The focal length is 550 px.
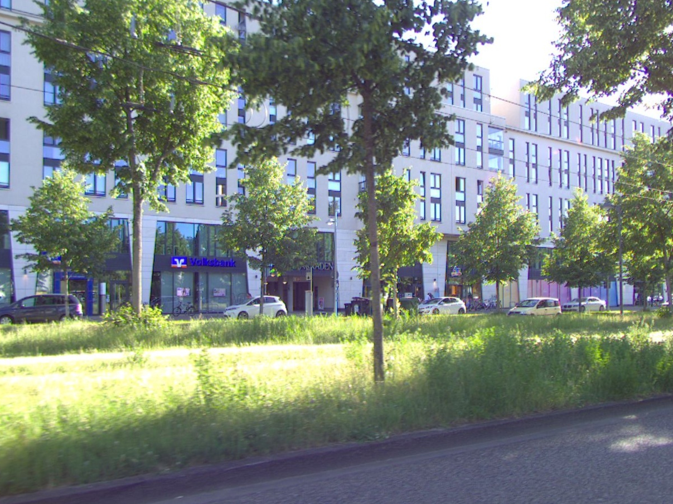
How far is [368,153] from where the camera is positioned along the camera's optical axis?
6822 mm

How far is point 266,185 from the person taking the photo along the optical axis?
29.8 m

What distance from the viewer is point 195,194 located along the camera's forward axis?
141 ft

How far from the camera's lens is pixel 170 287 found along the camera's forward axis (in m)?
41.1

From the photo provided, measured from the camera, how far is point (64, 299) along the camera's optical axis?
82.7ft

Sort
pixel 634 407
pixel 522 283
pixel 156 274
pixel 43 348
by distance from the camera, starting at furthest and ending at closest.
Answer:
1. pixel 522 283
2. pixel 156 274
3. pixel 43 348
4. pixel 634 407

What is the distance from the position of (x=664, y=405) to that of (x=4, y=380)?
8982 mm

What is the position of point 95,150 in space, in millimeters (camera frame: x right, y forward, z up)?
(-7364, 16450, 2971)

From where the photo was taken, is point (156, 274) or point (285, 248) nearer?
point (285, 248)

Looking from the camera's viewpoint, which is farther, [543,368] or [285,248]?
[285,248]

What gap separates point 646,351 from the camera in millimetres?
8209

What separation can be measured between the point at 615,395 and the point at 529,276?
201 ft

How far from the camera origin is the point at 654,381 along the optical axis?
25.5 ft

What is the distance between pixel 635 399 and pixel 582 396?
0.82 meters

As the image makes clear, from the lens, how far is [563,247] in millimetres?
49619

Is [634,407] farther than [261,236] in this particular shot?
No

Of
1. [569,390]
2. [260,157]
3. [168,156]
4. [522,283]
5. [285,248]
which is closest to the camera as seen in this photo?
[260,157]

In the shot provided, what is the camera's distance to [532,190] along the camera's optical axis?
66421 mm

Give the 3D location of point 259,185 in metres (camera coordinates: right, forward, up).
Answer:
(-4.34, 30.67, 3.59)

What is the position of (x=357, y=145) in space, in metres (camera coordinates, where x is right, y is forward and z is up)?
(0.22, 6.42, 1.18)

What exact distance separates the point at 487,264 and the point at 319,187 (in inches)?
654

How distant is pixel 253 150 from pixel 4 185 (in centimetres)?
3615

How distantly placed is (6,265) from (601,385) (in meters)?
38.0
